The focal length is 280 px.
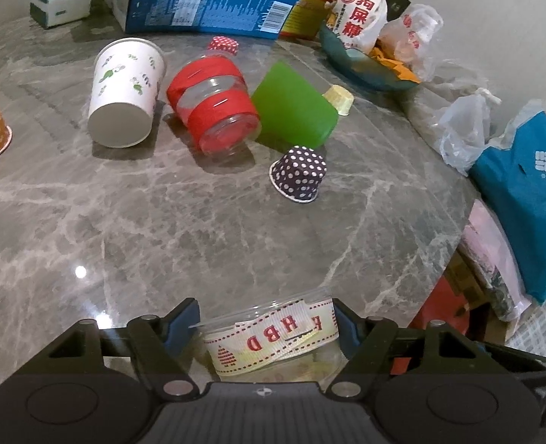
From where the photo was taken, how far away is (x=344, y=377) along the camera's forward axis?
62 millimetres

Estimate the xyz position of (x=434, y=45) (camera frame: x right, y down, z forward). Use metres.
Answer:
(0.336, -0.368, 0.432)

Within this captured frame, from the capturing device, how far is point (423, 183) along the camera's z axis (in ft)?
1.311

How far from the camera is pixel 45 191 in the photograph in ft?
0.520

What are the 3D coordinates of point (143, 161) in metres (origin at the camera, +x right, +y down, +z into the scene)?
(-0.104, -0.050, 0.209)

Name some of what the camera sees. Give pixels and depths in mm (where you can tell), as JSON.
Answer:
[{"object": "marble table", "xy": [223, 235], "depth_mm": 203}, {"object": "clear cup", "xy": [273, 339]}]

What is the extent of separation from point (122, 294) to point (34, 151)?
15.2 centimetres

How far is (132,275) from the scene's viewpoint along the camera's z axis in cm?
15.9

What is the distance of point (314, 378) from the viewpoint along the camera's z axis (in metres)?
0.168

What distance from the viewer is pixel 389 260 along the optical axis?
266 mm

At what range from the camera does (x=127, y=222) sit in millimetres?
177

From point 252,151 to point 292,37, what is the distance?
473mm

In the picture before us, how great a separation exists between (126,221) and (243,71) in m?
0.286

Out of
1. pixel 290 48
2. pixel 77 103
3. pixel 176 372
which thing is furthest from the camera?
pixel 290 48

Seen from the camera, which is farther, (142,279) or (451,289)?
(451,289)

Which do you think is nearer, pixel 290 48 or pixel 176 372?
pixel 176 372

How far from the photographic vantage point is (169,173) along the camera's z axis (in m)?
0.214

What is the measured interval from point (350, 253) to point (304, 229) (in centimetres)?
4.8
